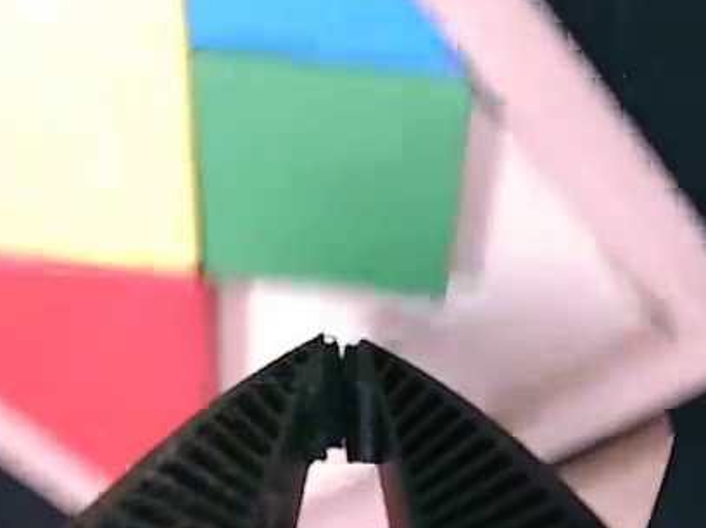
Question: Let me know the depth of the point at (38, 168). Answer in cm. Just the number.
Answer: 11.7

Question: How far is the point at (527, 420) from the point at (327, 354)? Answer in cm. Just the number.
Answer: 4.0

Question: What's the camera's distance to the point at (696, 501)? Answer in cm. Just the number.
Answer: 14.8

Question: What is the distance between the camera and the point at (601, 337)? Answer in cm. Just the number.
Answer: 12.7

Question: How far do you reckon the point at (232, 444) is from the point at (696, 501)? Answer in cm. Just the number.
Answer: 9.6

